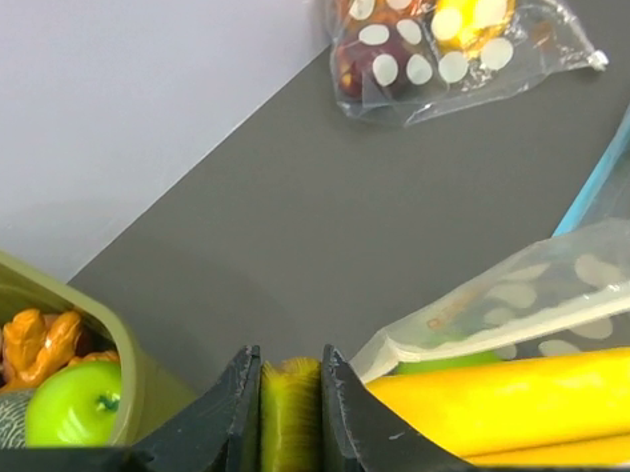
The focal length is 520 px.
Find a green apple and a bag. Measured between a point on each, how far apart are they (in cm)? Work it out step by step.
Green apple: pixel (72, 411), depth ≈ 30.1 cm
Bag: pixel (428, 44), depth ≈ 52.5 cm
Gap in the image plane ≈ 41.8 cm
Depth gap = 52.5 − 30.1 = 22.4 cm
Total distance = √(gap in the image plane² + depth gap²) = √(41.8² + 22.4²) = 47.4 cm
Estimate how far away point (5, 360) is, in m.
0.44
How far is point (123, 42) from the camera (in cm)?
48.7
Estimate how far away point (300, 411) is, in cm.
11.3
